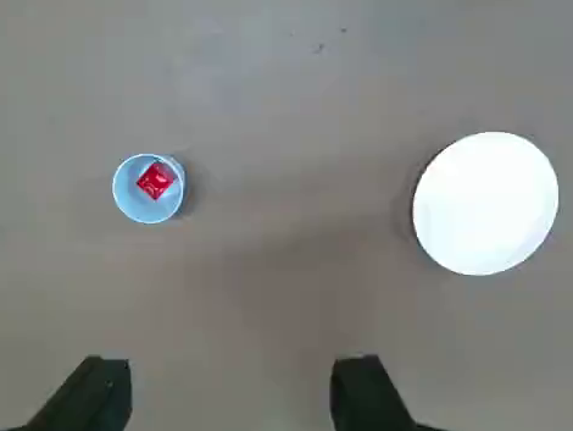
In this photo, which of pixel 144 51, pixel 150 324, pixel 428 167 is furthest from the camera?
pixel 150 324

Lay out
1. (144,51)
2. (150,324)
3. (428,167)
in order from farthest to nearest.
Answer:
(150,324) → (428,167) → (144,51)

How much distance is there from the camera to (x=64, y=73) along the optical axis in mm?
547

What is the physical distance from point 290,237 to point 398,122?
19.5 centimetres

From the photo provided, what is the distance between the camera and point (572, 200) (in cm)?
62.3

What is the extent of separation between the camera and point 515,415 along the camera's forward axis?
27.44 inches

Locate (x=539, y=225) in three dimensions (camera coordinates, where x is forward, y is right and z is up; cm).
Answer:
(61.4, 32.2, -1.3)

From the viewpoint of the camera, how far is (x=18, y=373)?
634mm

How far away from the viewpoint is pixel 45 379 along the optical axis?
0.64m

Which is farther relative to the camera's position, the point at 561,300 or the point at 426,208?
the point at 561,300

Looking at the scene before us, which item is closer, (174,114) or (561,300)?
(174,114)

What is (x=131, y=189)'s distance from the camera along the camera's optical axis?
528 millimetres

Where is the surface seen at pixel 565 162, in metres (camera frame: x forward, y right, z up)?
(0.610, 0.352, 0.066)

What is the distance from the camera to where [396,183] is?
604mm

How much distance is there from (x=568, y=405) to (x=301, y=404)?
0.39 meters

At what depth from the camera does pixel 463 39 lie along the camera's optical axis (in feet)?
1.86

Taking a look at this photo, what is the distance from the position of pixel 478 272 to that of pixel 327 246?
0.20 meters

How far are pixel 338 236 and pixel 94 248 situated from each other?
1.037 feet

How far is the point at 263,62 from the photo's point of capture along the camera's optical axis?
1.832 feet

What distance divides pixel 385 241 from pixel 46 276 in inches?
17.59

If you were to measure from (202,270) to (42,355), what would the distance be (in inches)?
10.16

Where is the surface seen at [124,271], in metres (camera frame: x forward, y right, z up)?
(0.609, -0.212, -0.074)
